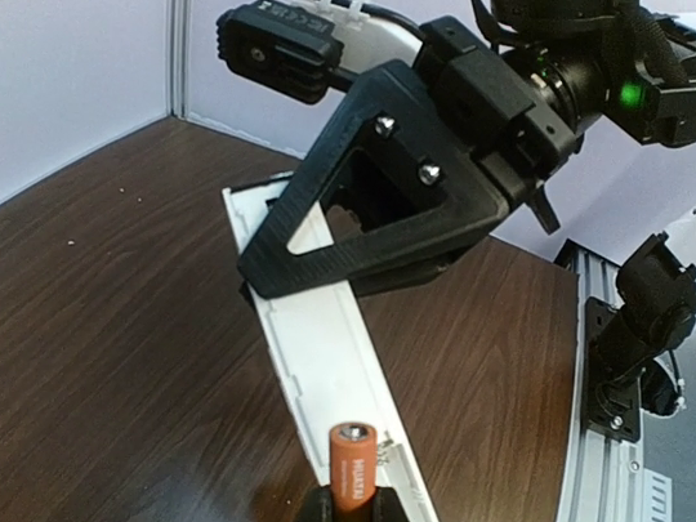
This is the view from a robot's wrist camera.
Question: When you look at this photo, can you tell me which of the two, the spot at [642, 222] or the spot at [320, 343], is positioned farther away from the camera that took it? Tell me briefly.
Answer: Looks like the spot at [642, 222].

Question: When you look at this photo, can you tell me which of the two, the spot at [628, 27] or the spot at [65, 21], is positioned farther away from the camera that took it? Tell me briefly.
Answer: Looks like the spot at [65, 21].

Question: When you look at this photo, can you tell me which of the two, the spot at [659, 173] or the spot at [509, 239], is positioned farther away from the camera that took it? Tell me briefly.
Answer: Looks like the spot at [509, 239].

